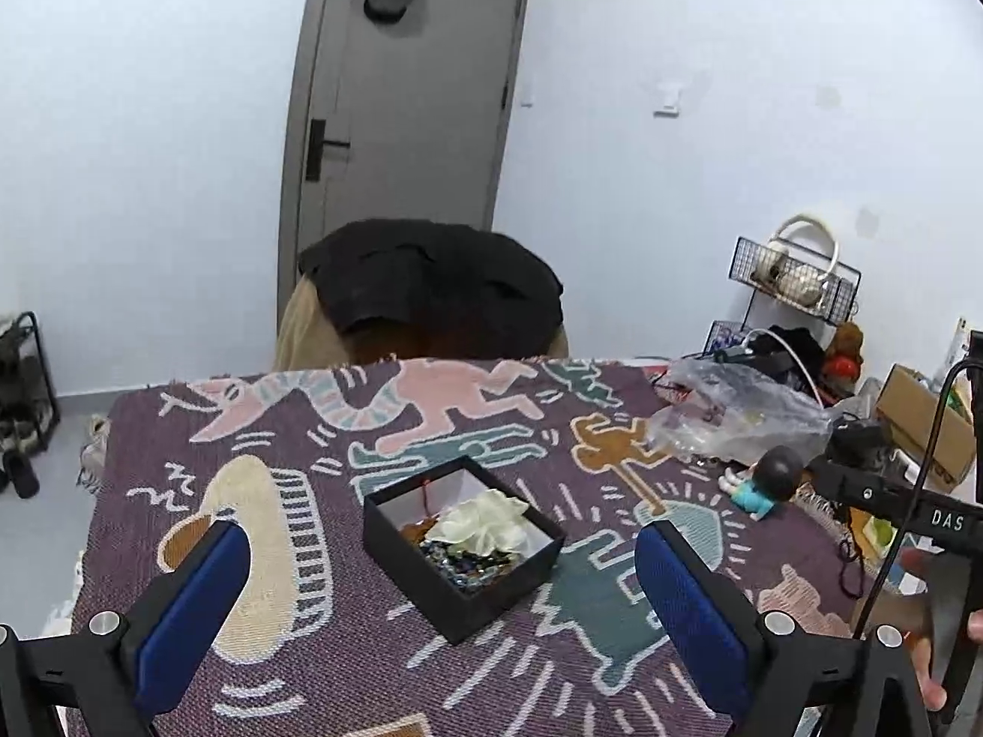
i need to know: does the black garment at (436, 292) go farther from the camera or closer to the camera when it's moved to the black jewelry box at (463, 554)? closer
As the camera sees it, how much left or right, up or down, and forward or back does the cream fabric flower at (485, 522) need to travel to get to the black jewelry box at (463, 554)? Report lengths in centimeters. Positive means right and up and forward. -1.7, -2.1, -1.2
What vertical direction in the picture is the black jewelry box at (463, 554) from the black garment at (436, 292), up or down? down
